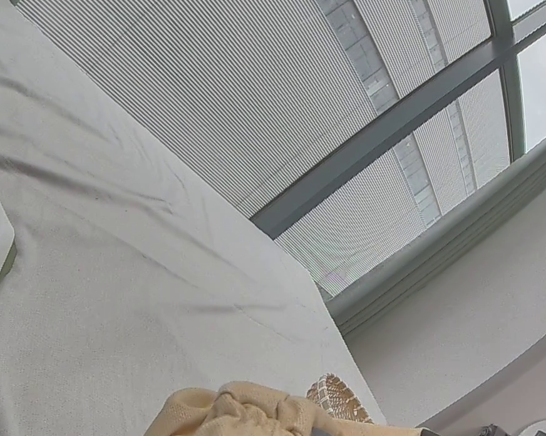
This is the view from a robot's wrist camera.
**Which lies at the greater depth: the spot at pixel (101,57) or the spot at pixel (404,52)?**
the spot at pixel (404,52)

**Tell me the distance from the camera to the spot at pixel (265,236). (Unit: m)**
1.48 metres

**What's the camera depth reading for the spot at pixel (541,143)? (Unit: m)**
1.75 metres

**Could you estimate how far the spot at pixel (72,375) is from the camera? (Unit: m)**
0.28 metres

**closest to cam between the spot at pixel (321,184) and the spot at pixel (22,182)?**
the spot at pixel (22,182)

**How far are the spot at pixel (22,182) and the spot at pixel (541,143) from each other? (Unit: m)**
2.54 metres

